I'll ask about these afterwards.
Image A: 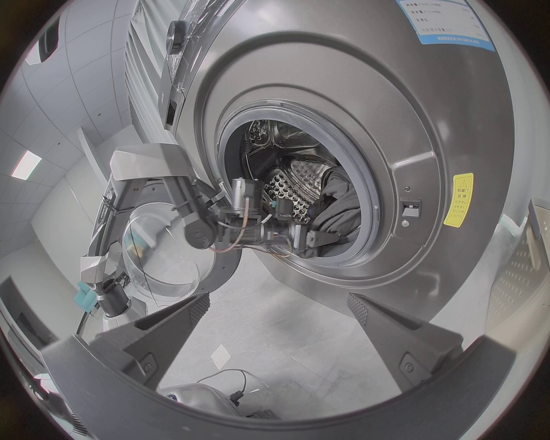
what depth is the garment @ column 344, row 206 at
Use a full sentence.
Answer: The depth of the garment @ column 344, row 206 is 0.283 metres.
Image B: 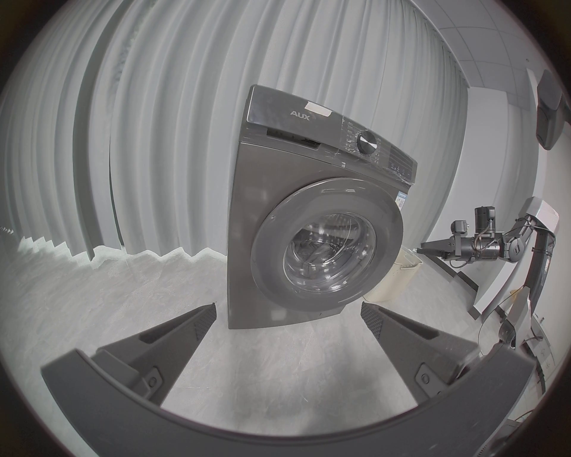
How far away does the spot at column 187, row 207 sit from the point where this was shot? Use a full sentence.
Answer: From where the picture was taken, the spot at column 187, row 207 is about 0.766 metres away.
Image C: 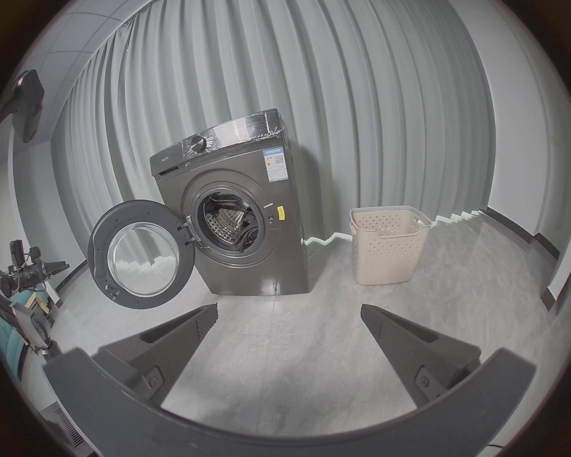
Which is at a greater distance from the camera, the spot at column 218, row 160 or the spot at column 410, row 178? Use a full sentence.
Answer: Between the spot at column 218, row 160 and the spot at column 410, row 178, the more distant from the lens is the spot at column 410, row 178.
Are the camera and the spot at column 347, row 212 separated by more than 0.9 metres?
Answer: yes
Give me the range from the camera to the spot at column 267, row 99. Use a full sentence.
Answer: From the look of it, the spot at column 267, row 99 is 0.801 metres from the camera.
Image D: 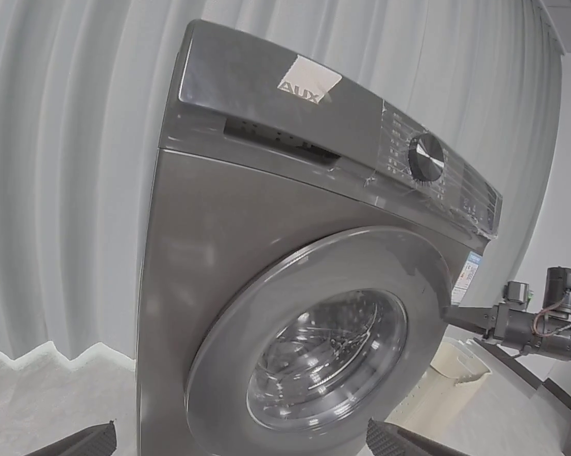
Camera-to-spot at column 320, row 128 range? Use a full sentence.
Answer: The camera depth at the spot at column 320, row 128 is 0.261 metres.
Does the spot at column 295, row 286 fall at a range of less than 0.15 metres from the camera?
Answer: no
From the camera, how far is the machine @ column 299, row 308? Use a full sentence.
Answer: Measured from the camera, the machine @ column 299, row 308 is 0.324 metres away.
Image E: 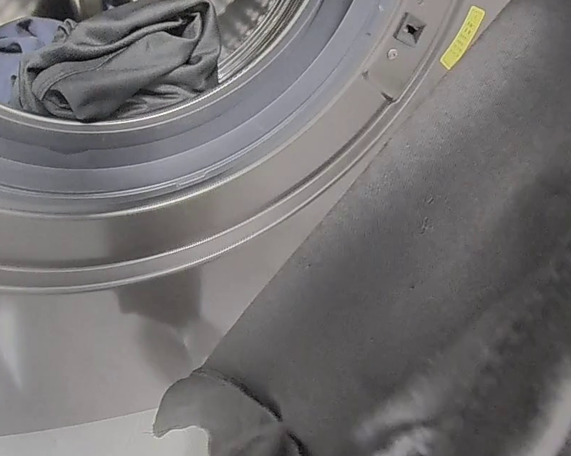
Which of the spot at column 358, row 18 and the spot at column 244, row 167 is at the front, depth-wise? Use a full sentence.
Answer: Between the spot at column 358, row 18 and the spot at column 244, row 167, the one that comes first in depth is the spot at column 358, row 18.
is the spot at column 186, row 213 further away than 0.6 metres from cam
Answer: no
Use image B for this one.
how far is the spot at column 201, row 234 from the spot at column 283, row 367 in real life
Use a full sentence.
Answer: A string stretched from the spot at column 283, row 367 to the spot at column 201, row 234 would measure 0.847 metres.
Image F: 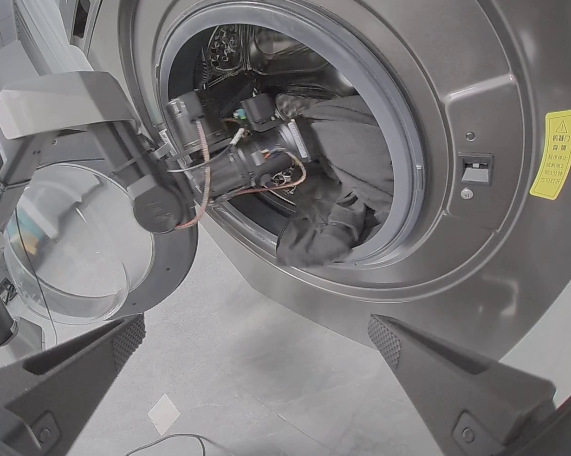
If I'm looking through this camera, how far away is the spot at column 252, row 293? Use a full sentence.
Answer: The camera sees the spot at column 252, row 293 at a depth of 0.738 metres.
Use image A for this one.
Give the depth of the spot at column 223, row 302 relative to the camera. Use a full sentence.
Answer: The z-distance from the camera to the spot at column 223, row 302 is 0.736 metres.
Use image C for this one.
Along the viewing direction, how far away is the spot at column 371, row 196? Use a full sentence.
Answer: In camera coordinates, the spot at column 371, row 196 has a depth of 1.059 metres.
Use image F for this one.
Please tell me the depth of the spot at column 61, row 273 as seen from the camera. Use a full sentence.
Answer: Seen from the camera, the spot at column 61, row 273 lies at a depth of 0.350 metres.
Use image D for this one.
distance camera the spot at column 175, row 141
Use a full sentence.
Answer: The spot at column 175, row 141 lies at roughly 0.217 metres from the camera.
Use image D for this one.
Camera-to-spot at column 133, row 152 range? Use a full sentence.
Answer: In camera coordinates, the spot at column 133, row 152 has a depth of 0.626 metres.
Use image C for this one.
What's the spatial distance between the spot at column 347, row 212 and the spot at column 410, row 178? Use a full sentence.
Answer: The segment joining the spot at column 347, row 212 and the spot at column 410, row 178 has a length of 0.564 metres.
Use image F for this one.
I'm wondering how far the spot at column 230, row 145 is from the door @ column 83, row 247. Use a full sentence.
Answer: The door @ column 83, row 247 and the spot at column 230, row 145 are 0.352 metres apart.
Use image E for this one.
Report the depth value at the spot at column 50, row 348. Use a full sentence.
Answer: Along the camera's viewing axis, the spot at column 50, row 348 is 0.281 metres out.
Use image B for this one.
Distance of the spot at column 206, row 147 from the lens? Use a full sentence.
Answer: The estimated depth of the spot at column 206, row 147 from the camera is 0.669 metres.
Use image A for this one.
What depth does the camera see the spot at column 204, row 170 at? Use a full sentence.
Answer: The camera depth at the spot at column 204, row 170 is 0.366 metres.
